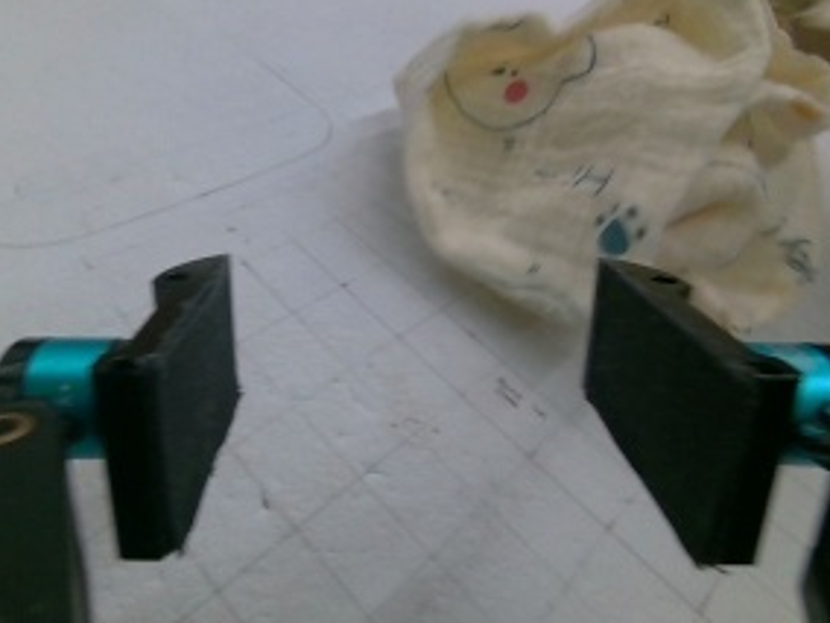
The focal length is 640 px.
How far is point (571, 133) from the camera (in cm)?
18.3
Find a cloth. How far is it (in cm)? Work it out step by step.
Pixel: (612, 133)
Opposite edges: (407, 125), (828, 125)
Apparent size = 828 - 407 = 421 px
Actual size: about 12.1 cm
Depth = focal length * actual size / apparent size = 640 * 12.1 / 421 = 18.4 cm
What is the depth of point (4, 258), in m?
0.173
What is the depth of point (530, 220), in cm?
17.8
